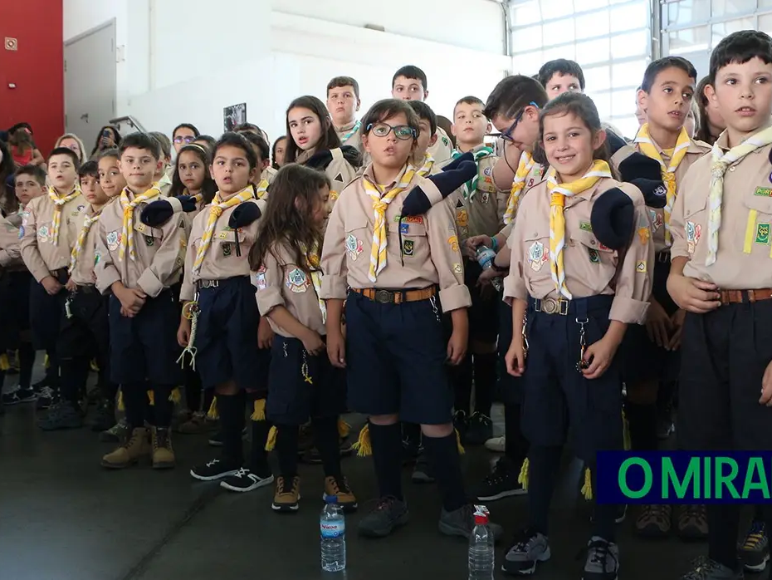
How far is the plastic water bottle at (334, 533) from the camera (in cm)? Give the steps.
Endpoints: (331, 494), (333, 572)
Real size ≈ 23.2 cm
Size in pixels = √((333 - 331)² + (572 - 494)²) = 78 px
Focal length ≈ 820 px
Distance = focal length · real size / size in pixels = 820 · 23.2 / 78 = 243.9 cm
